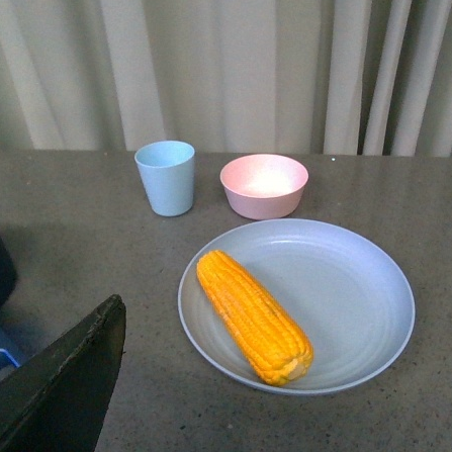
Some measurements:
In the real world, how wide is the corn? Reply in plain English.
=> About 48 millimeters.
